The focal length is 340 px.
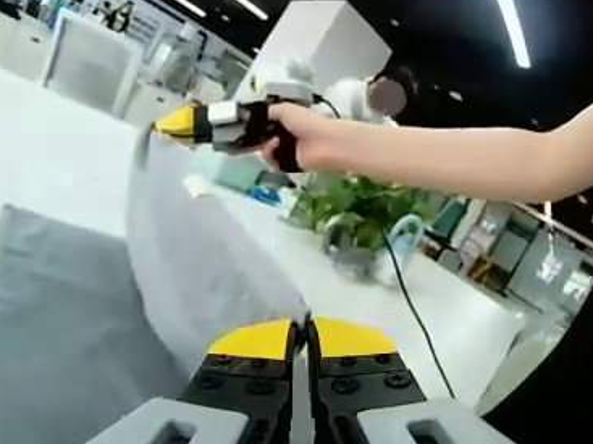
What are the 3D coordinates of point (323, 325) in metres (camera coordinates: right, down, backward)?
(0.009, 0.034, -0.109)

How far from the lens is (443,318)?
0.902 metres

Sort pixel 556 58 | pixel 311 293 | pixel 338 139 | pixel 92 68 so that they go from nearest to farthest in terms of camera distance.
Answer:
pixel 338 139, pixel 311 293, pixel 92 68, pixel 556 58

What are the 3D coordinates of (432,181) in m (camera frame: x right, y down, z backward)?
(0.142, -0.039, -0.339)

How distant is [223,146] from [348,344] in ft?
1.105

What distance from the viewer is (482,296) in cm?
155.6

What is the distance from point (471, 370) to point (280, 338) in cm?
70.3

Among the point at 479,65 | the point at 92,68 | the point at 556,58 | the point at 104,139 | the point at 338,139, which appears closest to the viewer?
the point at 338,139

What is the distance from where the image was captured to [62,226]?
0.357 meters

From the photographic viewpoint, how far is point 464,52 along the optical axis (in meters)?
3.062

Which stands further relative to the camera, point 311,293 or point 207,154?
point 207,154

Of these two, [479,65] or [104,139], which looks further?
[479,65]

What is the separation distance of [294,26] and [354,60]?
2.809 feet

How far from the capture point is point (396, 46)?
12.272 feet

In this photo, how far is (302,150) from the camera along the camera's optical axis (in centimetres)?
37.6

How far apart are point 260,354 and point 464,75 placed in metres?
4.333

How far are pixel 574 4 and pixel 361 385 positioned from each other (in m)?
2.863

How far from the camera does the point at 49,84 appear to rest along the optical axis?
1.047 metres

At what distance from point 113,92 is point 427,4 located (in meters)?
2.973

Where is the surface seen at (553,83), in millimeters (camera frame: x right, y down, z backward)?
(2600, -1284, -2516)

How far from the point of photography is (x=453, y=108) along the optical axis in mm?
4520

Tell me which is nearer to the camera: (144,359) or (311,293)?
(144,359)

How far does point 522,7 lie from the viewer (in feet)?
6.152
